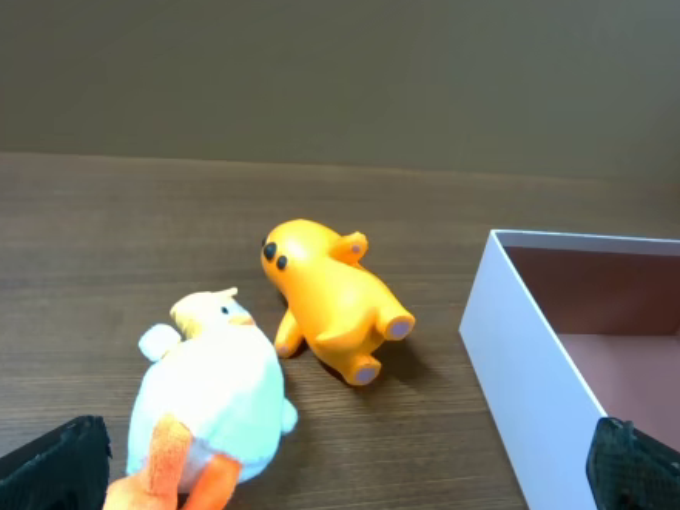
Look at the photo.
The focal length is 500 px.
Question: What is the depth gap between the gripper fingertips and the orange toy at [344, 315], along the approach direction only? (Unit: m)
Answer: 0.191 m

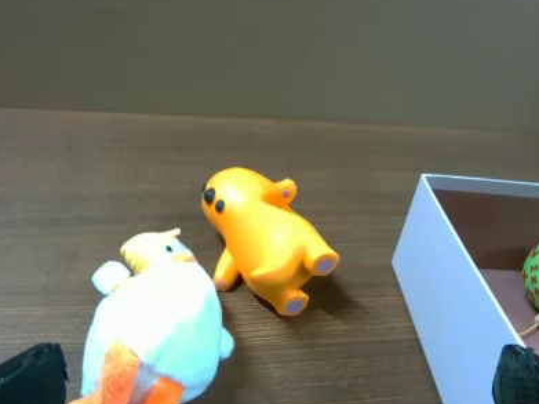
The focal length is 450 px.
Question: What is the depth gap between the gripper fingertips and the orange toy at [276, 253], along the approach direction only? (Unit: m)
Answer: 0.191 m

